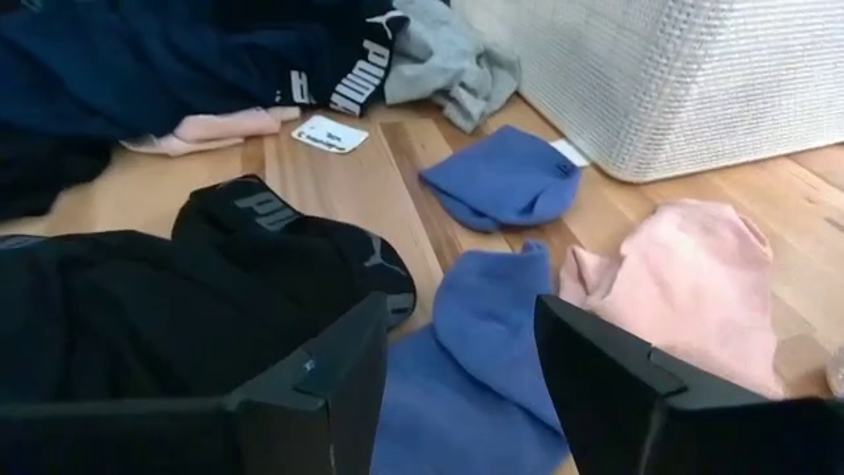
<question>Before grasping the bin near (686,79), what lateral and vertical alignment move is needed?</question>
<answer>Right by 13.5 centimetres, up by 5.6 centimetres.</answer>
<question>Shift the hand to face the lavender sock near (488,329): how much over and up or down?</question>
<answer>Right by 1.6 centimetres, down by 5.1 centimetres.</answer>
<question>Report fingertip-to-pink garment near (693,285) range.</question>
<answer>Around 16.6 centimetres.</answer>
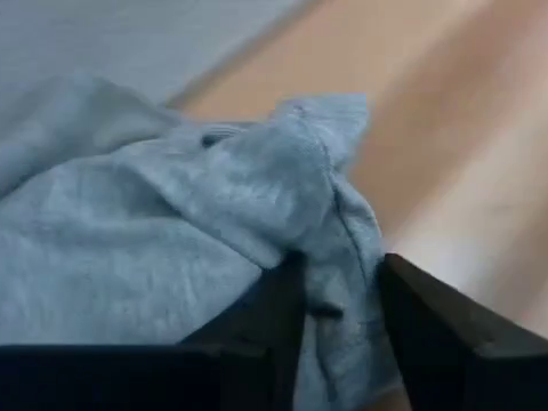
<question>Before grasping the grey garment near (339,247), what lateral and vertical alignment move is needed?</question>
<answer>Left by 0.3 centimetres, up by 1.1 centimetres.</answer>
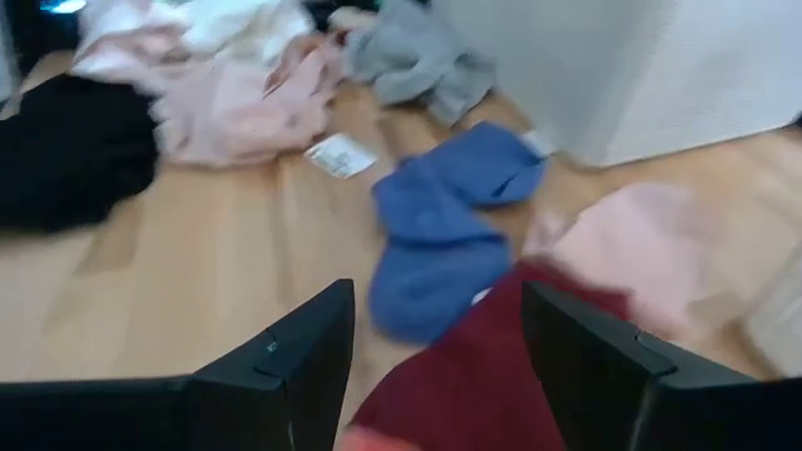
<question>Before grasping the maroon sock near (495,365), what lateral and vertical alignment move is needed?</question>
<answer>Right by 3.2 centimetres, down by 7.7 centimetres.</answer>
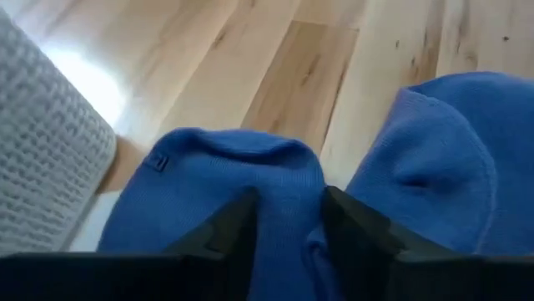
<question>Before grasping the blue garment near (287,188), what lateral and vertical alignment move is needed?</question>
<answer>Left by 0.3 centimetres, up by 0.8 centimetres.</answer>
